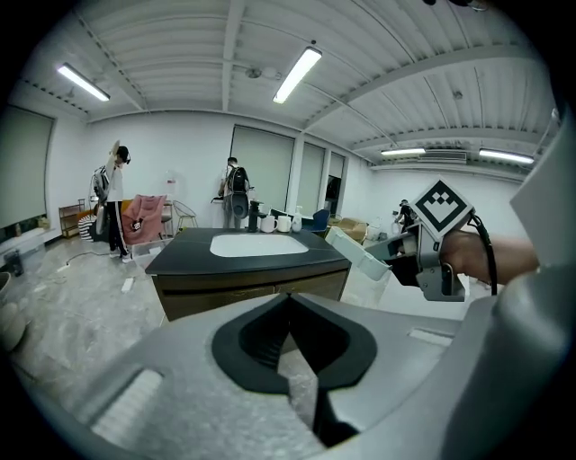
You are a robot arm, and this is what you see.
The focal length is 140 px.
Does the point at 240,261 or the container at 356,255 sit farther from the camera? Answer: point at 240,261
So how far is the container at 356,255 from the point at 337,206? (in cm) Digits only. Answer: 458
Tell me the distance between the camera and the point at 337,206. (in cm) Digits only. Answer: 442
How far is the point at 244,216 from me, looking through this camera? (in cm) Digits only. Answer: 223
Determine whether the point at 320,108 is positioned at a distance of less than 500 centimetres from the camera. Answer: yep
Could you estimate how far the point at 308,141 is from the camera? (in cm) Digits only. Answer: 332
